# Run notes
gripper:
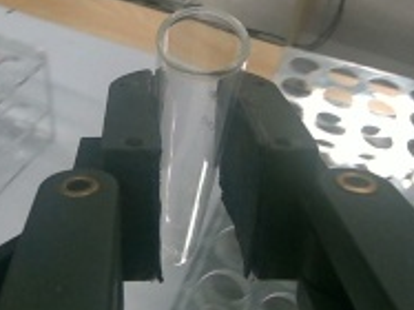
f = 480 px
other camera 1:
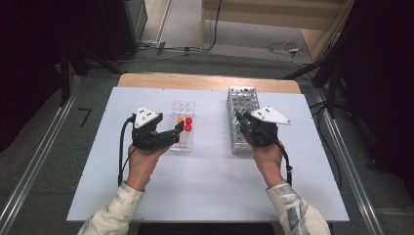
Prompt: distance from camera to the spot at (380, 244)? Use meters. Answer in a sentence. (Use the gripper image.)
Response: It's 0.062 m away.

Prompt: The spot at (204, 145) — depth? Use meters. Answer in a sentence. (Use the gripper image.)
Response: I'd estimate 0.094 m.

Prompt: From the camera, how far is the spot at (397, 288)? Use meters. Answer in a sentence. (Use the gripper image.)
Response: I'd estimate 0.055 m.

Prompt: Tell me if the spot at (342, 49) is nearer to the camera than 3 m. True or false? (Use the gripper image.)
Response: true

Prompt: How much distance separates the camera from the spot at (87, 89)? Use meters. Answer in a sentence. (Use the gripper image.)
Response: The depth is 0.368 m.

